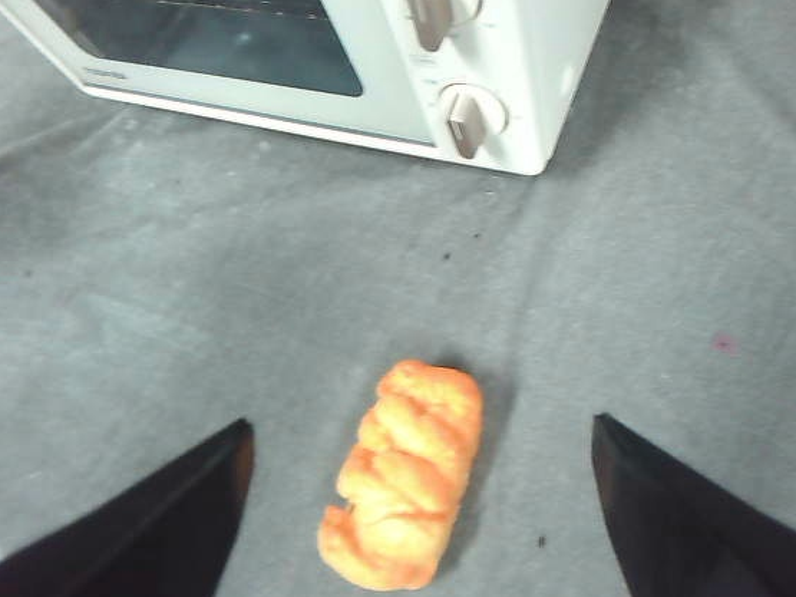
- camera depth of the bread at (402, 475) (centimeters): 29
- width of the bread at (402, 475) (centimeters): 6
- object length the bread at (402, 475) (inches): 4
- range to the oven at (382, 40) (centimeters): 31
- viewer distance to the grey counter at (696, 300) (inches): 13
